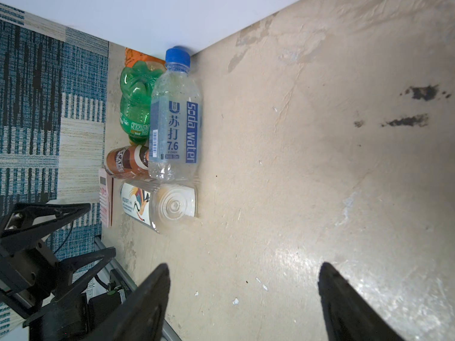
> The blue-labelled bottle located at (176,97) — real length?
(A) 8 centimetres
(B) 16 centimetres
(B)
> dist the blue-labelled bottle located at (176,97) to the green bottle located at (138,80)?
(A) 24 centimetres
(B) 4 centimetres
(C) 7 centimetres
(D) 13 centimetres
(C)
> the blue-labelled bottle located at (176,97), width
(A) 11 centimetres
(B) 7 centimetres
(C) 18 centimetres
(B)
